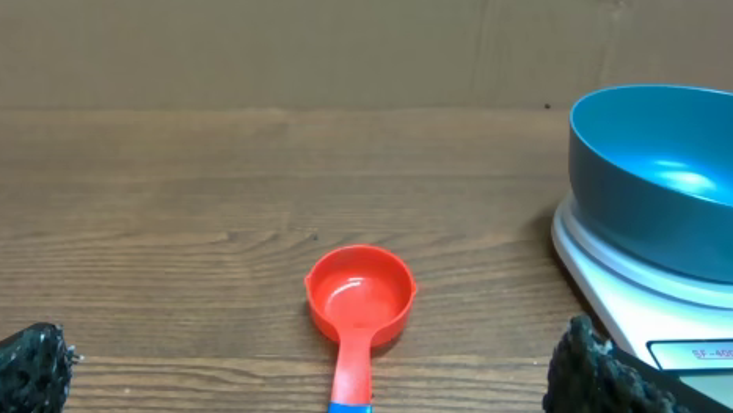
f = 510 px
Q1. Point the gripper at the TARE button at pixel x=694, y=354: going by the camera picture, up or down? Tell me briefly.
A1. Down, toward the TARE button at pixel x=694, y=354.

Q2. find the forward offset of the scoop at pixel x=358, y=281 from the fingertips along the gripper's pointing direction
Tell me briefly.
A2. About 7.7 in along the axis.

Q3. gripper pushed 13 in where it points... still short of the TARE button at pixel x=694, y=354? Reply YES or NO.
A3. NO

Q4. How much further along its pointing direction must the tool tip go to reach the level of the scale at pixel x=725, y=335? Tell me briefly.
A4. 5.6 in from the fingertips.

Q5. Sideways, where's the scoop at pixel x=358, y=281 compared to the fingertips? Tell me briefly.
A5. Should be 1.1 in right.

Q6. Which way should I jog the tool to line it up with the scale, left or right? Tell me briefly.
A6. Confirmed: right.

Q7. Which way should the end effector shift to line up with the TARE button at pixel x=694, y=354, left or right? Tell me briefly.
A7. For the TARE button at pixel x=694, y=354, it's right.

